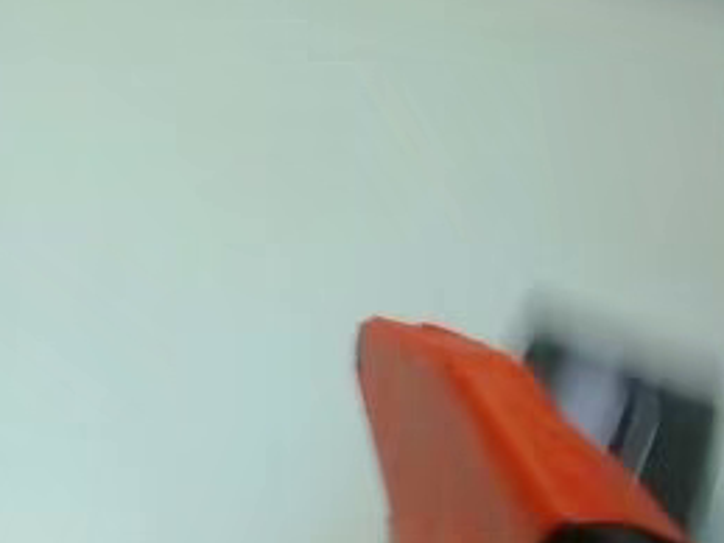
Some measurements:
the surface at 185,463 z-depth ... 24.7 cm.
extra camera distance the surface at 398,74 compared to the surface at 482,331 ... 26.4 cm.
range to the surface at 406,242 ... 39.8 cm.
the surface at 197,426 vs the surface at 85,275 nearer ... The surface at 197,426.
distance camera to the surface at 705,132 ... 58.3 cm.
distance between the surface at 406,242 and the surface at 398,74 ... 23.8 cm.
